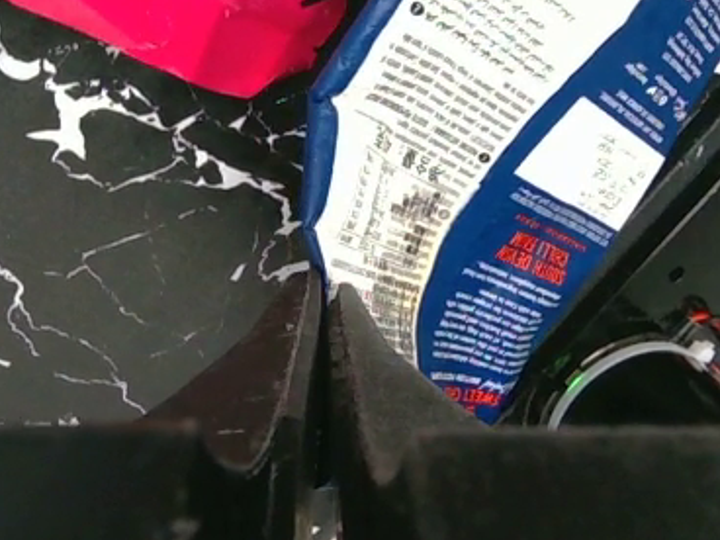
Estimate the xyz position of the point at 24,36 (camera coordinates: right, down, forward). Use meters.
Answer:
(-0.079, -0.055, 0.174)

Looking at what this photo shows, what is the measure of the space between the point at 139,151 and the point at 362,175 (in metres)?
0.074

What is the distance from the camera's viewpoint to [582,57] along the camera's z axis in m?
0.170

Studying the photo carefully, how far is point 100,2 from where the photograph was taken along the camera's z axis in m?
0.157

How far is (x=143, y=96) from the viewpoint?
190 millimetres

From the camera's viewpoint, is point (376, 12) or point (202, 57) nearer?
point (376, 12)

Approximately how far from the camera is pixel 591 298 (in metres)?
0.273

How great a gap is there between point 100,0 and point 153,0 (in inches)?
0.44

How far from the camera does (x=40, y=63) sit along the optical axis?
178 mm

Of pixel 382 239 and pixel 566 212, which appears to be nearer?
pixel 382 239

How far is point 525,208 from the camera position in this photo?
7.37 inches

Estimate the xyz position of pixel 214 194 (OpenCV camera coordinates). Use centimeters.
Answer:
(-4.0, -2.1, 21.0)

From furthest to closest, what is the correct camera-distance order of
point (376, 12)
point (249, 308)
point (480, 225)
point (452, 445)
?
point (249, 308)
point (480, 225)
point (376, 12)
point (452, 445)

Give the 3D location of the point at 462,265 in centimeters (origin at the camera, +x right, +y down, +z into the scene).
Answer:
(2.4, -0.1, 18.5)

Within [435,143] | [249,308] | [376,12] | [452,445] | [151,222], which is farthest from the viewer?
[249,308]

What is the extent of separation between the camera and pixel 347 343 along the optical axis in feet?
0.356

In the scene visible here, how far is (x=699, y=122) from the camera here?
24.9 cm

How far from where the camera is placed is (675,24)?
0.177m

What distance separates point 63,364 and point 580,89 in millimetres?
161

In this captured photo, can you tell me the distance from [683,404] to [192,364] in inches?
5.91

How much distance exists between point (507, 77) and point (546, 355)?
13.9 centimetres

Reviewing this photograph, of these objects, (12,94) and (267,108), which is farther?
(267,108)
